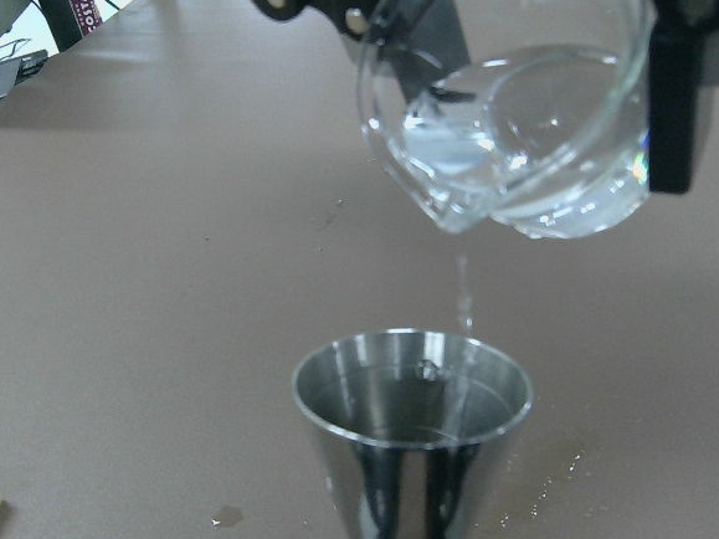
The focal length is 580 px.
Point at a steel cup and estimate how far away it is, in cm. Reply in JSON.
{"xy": [412, 445], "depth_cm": 9.5}
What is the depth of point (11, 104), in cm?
69.0
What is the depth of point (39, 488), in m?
0.30
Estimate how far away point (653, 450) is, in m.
0.30
